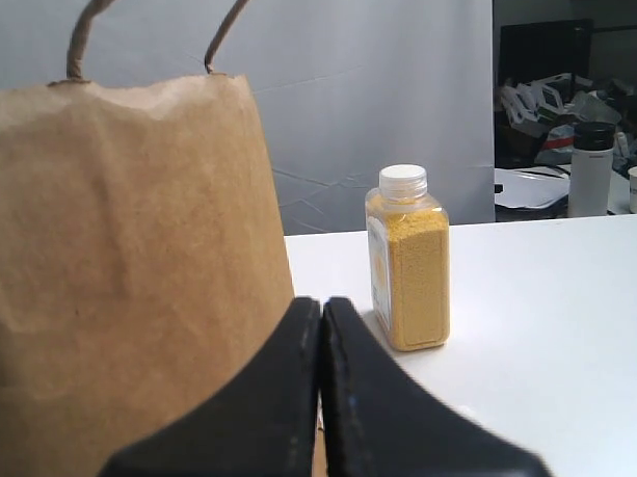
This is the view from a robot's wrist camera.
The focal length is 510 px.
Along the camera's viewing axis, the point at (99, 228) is 5.3 inches out.
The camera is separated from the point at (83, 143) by 5.1 inches.
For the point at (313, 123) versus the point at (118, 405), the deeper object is the point at (313, 123).
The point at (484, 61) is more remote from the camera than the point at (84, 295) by 27.9 inches.
